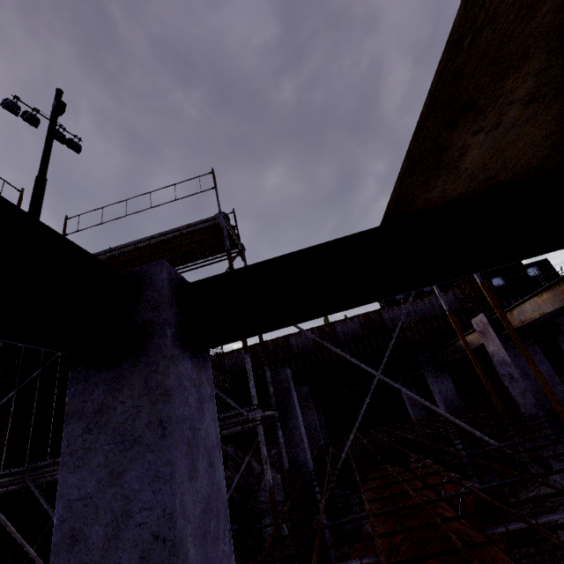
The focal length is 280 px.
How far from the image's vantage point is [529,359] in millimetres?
3967

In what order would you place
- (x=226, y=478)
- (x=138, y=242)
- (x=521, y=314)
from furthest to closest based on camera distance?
1. (x=226, y=478)
2. (x=138, y=242)
3. (x=521, y=314)

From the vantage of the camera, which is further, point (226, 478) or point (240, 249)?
point (226, 478)

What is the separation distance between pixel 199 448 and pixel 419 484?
512 centimetres

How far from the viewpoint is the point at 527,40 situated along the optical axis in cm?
98

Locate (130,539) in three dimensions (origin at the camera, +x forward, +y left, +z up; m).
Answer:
(1.23, 0.66, -1.13)

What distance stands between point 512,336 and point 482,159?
383 cm

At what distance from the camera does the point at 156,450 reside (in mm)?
1362

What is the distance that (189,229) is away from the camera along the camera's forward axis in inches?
238

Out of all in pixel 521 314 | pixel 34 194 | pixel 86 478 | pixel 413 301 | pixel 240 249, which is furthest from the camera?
pixel 413 301

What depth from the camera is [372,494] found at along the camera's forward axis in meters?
5.16

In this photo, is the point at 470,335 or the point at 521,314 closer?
the point at 521,314

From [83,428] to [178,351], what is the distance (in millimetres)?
586

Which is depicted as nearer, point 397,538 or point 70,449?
point 70,449

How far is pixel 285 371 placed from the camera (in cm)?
627

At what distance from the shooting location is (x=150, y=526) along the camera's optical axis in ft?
4.07

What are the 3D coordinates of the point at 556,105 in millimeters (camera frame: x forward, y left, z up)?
(1265, -1231, 792)

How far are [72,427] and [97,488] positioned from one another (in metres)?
0.34

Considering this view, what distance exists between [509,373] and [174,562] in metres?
6.89

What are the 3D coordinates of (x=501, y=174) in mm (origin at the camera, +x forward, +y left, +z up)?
(1621, -1264, 621)

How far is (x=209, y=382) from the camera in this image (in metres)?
1.98

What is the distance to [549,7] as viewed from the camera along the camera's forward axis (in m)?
0.90

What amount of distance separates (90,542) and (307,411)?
10011mm
